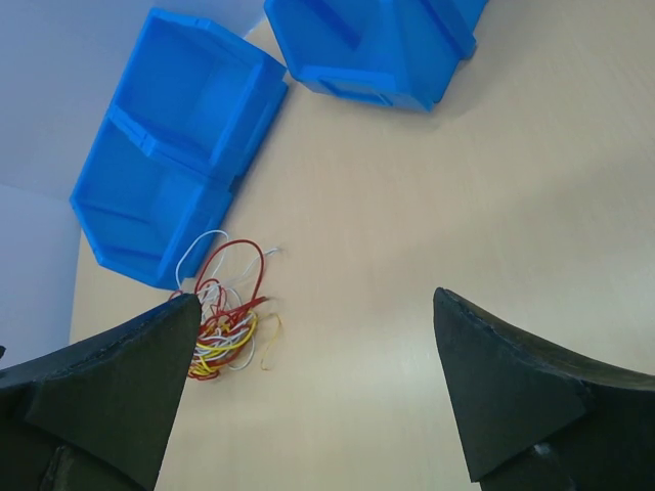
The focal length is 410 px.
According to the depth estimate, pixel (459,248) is 12.0 in from the camera.
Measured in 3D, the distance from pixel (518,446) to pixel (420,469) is 9.4 in.
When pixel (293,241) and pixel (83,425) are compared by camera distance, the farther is pixel (293,241).
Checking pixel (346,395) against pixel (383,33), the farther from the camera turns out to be pixel (383,33).
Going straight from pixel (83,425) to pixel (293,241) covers 13.8 in.
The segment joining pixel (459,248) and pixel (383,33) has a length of 9.4 in.
